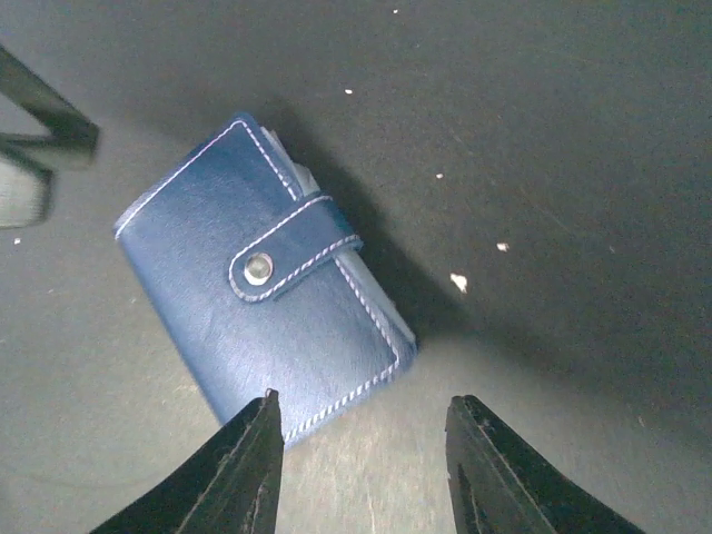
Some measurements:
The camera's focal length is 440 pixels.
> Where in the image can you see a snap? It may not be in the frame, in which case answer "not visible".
(258,267)
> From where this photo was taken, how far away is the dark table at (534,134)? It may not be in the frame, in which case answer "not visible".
Maybe 14 cm.
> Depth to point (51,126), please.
Estimated at 14 cm.
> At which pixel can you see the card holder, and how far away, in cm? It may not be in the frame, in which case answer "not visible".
(261,295), 14 cm
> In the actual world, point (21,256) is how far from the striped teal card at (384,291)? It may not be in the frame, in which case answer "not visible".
not visible
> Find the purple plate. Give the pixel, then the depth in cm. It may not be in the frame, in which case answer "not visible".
not visible
